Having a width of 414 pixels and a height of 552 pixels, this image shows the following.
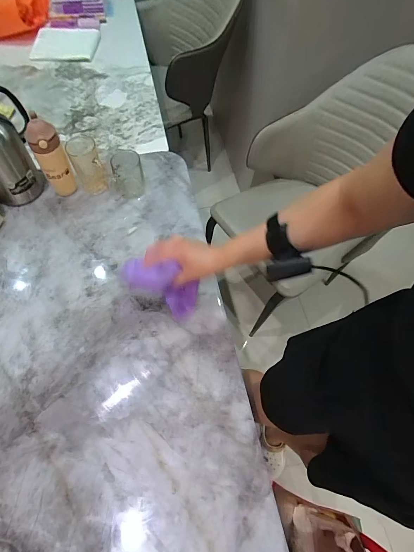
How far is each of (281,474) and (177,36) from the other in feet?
7.77

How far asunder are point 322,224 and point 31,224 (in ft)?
2.36

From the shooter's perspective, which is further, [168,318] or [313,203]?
[168,318]

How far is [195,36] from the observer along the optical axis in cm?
189.1

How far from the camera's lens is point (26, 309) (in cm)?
61.4

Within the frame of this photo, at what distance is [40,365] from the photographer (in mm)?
543

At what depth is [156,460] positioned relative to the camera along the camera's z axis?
1.518ft

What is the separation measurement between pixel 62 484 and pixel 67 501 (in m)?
0.03

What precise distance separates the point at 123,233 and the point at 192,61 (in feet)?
3.94

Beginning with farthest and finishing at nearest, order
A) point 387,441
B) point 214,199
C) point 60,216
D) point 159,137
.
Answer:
point 214,199 → point 159,137 → point 60,216 → point 387,441

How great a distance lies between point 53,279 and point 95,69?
970mm

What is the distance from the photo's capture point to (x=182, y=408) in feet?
1.71

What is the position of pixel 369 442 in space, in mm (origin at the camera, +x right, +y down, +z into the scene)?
(239, 258, 405)

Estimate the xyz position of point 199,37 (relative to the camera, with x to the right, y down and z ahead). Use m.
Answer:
(-0.078, -1.245, 1.852)

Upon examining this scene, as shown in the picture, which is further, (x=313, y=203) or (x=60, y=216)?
(x=60, y=216)

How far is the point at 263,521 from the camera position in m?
0.43

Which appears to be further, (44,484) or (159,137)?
(159,137)

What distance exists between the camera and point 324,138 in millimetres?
1358

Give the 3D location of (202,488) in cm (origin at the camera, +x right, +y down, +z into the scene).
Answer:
(-0.9, 40.0, 44.4)

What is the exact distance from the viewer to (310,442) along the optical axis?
70.2cm

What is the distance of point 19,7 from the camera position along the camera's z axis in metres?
1.28

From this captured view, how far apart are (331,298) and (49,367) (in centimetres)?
142.4

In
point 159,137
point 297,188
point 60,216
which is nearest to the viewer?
point 60,216
